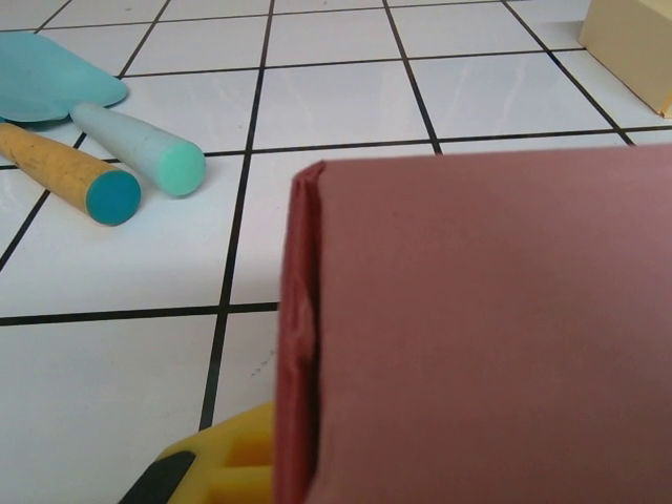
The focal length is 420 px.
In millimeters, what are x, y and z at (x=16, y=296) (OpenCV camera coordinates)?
(-127, 17, 164)

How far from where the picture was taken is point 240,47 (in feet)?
1.021

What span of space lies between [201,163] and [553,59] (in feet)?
0.805

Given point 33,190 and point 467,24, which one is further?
point 467,24

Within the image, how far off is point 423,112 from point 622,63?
0.429ft

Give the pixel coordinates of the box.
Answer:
[483,327]

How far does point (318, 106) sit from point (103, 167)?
0.127 meters

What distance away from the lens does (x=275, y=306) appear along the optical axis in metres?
0.156

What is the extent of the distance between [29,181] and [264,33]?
206mm

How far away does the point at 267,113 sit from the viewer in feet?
0.810

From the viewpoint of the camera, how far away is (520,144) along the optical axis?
0.710ft

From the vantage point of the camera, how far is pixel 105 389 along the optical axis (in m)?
0.137

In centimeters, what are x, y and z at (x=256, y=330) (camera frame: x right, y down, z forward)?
(-2.8, 2.7, 15.0)

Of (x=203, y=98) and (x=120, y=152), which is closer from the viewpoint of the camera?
(x=120, y=152)

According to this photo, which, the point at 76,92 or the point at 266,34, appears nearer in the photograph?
the point at 76,92

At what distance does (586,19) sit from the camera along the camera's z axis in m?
0.283

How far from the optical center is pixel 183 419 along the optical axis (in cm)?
12.9

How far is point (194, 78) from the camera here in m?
0.282
